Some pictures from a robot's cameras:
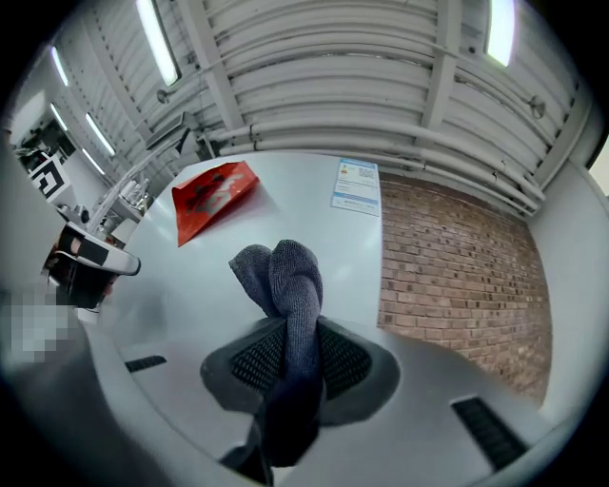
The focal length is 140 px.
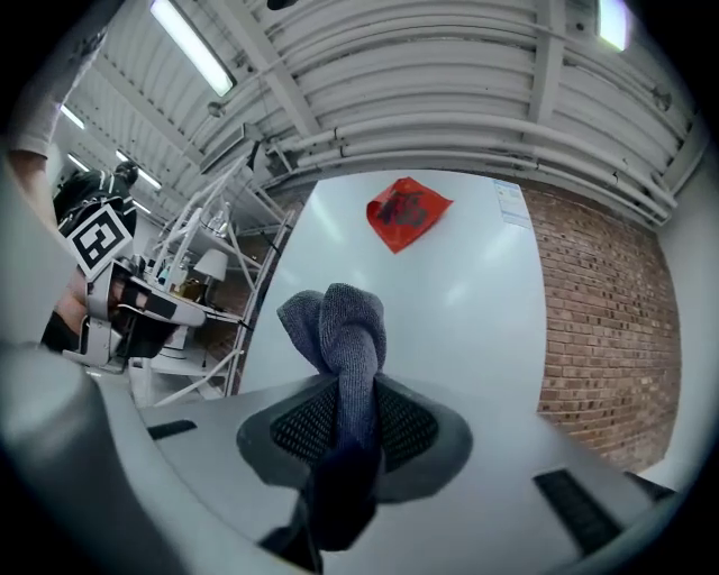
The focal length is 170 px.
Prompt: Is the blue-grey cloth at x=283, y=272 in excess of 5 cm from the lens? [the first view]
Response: yes

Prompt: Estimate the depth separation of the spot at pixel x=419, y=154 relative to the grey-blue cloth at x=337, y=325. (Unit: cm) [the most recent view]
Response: 91.2

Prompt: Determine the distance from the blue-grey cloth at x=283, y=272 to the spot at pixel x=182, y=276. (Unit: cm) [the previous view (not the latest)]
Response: 15.1

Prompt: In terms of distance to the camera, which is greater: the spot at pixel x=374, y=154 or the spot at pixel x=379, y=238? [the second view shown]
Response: spot at pixel x=374, y=154

